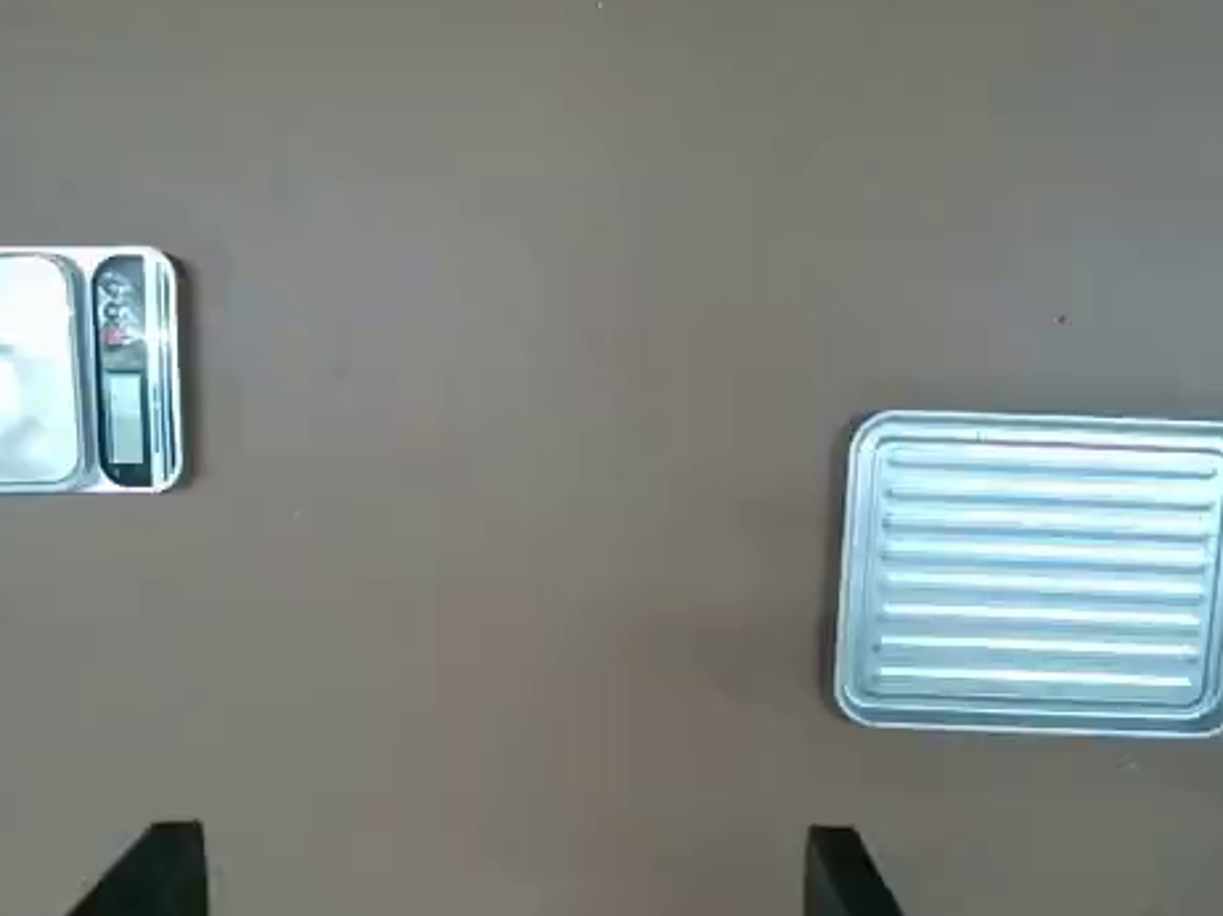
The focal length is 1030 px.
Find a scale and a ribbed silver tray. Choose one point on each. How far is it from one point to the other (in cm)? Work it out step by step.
Scale: pixel (72, 329), depth ≈ 61.5 cm
Ribbed silver tray: pixel (1049, 573), depth ≈ 63.9 cm
Gap in the image plane ≈ 61.7 cm
Depth gap = 63.9 - 61.5 = 2.4 cm
Total distance = √(gap in the image plane² + depth gap²) = √(61.7² + 2.4²) = 61.7 cm
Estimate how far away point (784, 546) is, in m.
0.643
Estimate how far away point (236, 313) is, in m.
0.631
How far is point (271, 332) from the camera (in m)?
0.632
